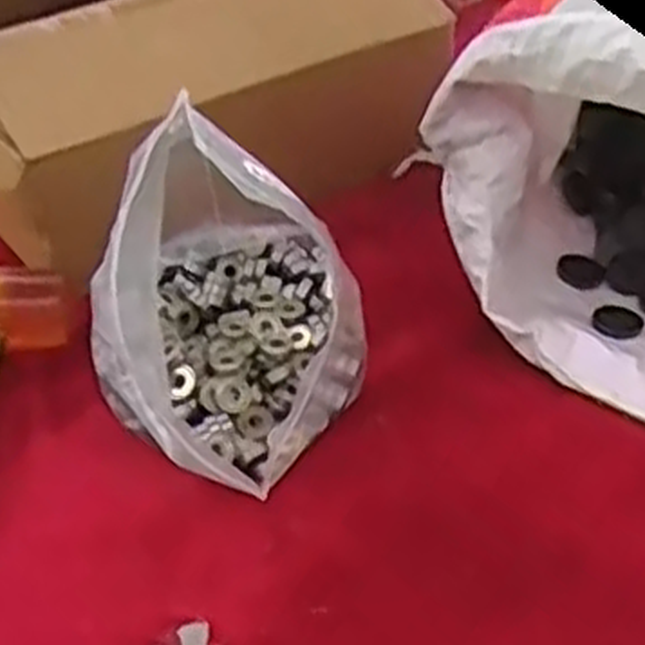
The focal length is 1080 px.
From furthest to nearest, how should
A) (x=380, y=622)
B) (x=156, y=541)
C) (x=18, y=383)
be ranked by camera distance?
1. (x=18, y=383)
2. (x=156, y=541)
3. (x=380, y=622)

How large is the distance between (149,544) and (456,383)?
0.21 meters

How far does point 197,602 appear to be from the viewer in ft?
1.79

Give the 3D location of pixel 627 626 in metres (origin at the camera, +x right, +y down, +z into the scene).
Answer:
(0.151, 0.150, 0.524)

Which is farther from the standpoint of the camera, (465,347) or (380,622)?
(465,347)

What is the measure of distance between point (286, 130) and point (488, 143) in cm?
16.1

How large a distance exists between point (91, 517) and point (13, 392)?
11.5cm

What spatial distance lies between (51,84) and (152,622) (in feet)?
1.34

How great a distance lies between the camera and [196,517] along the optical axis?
1.949 ft

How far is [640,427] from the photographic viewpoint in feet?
2.06

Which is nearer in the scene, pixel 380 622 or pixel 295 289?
pixel 380 622

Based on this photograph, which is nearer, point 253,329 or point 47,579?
point 47,579

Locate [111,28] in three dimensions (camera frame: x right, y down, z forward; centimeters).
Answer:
(-15.2, -21.0, 80.1)

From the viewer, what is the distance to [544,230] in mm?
786

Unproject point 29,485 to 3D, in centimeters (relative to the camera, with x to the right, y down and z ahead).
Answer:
(-17.0, 9.4, 61.6)

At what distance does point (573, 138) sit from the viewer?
820 millimetres

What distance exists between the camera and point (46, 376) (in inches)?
26.69

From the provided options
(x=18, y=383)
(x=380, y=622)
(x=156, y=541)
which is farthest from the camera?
(x=18, y=383)

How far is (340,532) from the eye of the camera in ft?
1.90

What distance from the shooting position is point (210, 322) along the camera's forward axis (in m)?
0.71

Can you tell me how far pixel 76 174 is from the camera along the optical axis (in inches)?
28.44

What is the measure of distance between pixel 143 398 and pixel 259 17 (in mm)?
396

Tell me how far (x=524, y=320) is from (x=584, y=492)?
5.75 inches
